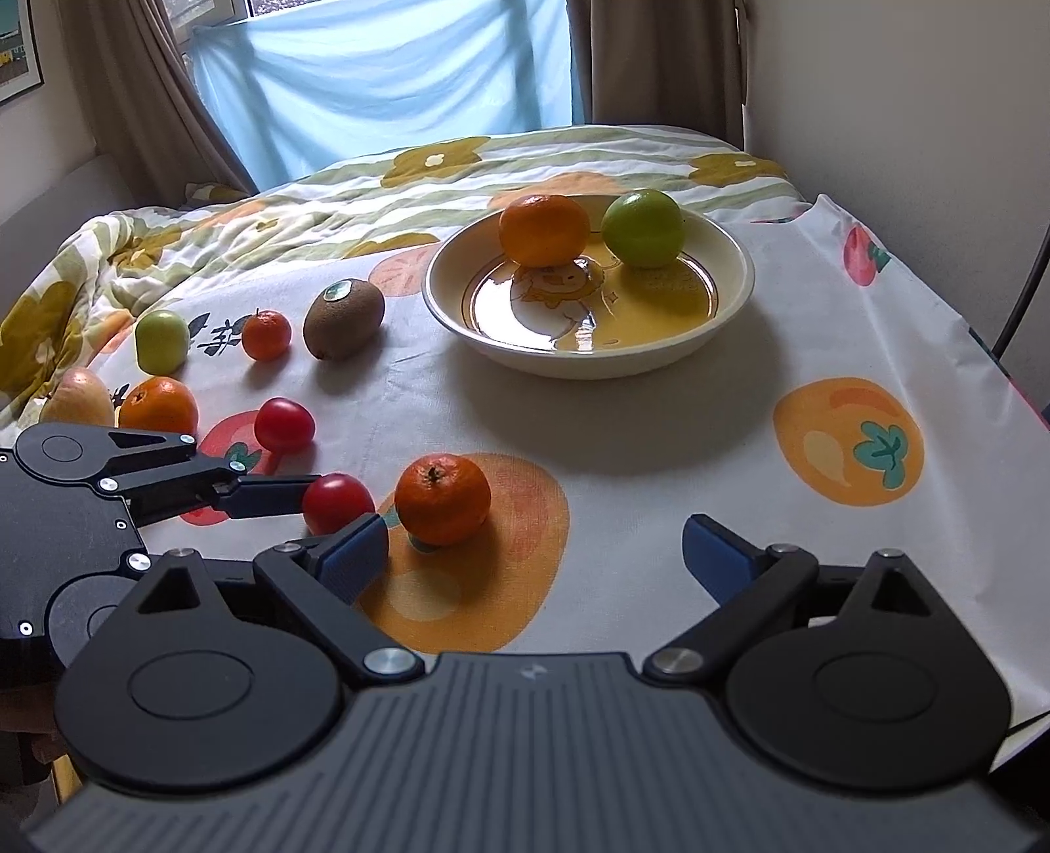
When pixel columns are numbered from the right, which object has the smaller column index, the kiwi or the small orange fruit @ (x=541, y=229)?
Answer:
the small orange fruit
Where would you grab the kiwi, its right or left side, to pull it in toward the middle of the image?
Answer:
right
